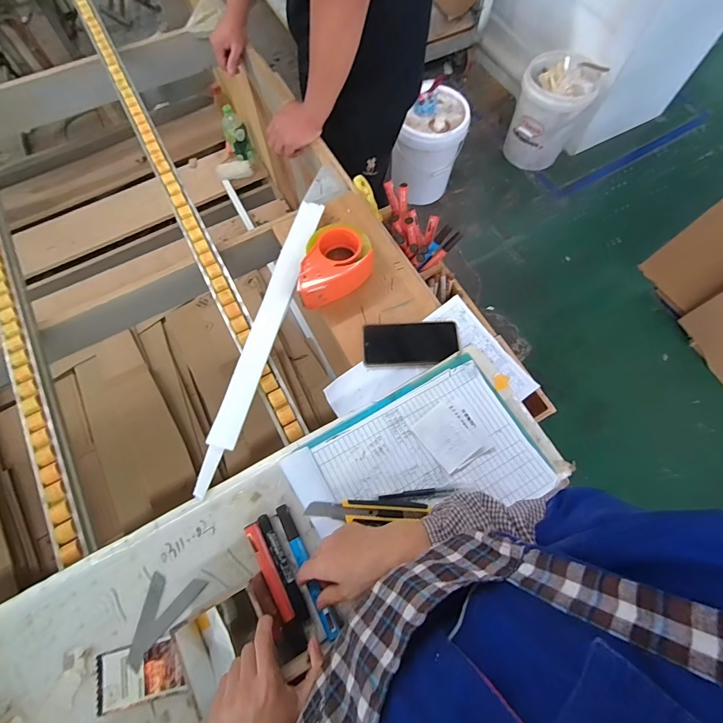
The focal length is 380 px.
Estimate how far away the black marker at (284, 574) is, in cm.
50.2
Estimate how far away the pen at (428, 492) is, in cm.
53.2
